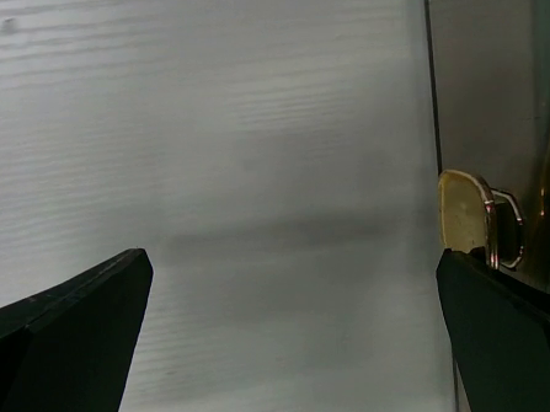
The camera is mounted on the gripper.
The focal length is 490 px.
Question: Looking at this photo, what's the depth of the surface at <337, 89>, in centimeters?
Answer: Around 17 centimeters.

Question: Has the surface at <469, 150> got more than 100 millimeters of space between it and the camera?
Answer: Yes.

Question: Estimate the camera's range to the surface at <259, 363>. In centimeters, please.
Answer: Around 19 centimeters.

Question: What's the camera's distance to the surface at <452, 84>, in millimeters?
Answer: Around 172 millimeters.

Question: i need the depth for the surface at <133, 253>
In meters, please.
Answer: Around 0.14 meters.

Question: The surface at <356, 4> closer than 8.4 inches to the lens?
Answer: Yes.

